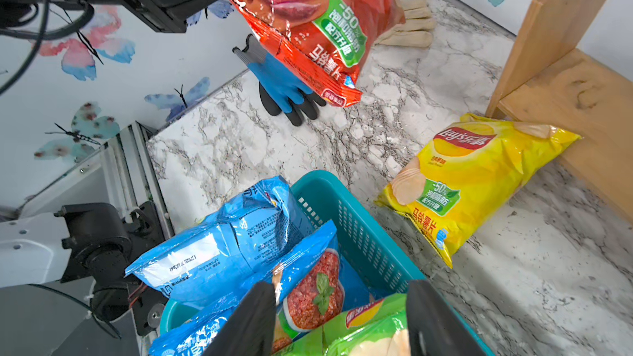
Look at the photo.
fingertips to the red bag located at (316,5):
Left: 1.6 cm / up: 8.1 cm / forward: 18.2 cm
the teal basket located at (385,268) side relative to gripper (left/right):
Right
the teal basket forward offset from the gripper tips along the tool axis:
17.8 cm
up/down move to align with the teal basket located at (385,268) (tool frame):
Down: 19.4 cm
